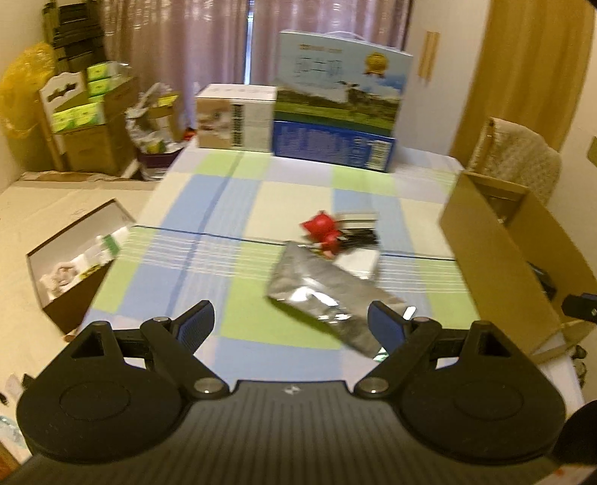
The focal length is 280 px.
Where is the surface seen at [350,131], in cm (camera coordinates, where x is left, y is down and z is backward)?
(-11.2, -23.8, -56.7)

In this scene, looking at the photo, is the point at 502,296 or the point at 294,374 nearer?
the point at 294,374

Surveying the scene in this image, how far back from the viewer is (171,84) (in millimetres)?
1366

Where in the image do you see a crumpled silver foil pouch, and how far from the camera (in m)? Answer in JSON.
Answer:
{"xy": [322, 295], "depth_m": 0.318}

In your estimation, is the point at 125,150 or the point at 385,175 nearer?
the point at 385,175

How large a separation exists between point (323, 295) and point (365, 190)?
0.32 meters

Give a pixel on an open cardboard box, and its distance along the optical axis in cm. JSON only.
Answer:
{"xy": [503, 254], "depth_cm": 31.7}

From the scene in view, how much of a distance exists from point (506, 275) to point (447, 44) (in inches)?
34.65

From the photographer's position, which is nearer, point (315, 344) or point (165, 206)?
point (315, 344)

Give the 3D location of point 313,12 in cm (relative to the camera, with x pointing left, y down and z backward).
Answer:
(-8.5, -118.4, -109.1)

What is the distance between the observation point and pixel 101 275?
0.56 meters

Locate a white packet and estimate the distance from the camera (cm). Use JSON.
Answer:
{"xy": [358, 261], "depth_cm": 38.1}

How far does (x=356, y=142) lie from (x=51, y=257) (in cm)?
85.4

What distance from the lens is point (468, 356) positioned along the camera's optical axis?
66 mm

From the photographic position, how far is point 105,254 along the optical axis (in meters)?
0.65

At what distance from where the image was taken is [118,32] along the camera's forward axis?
3.584 ft

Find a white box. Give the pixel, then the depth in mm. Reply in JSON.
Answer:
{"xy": [235, 116], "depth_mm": 562}

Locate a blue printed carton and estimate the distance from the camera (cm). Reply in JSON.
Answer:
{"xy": [337, 122], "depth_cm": 55.7}

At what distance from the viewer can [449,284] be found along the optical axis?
406mm

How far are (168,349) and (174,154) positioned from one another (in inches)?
44.90

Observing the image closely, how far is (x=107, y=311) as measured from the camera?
0.30m

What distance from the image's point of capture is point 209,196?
493 millimetres

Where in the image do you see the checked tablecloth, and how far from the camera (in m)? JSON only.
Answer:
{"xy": [224, 231], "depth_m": 0.435}
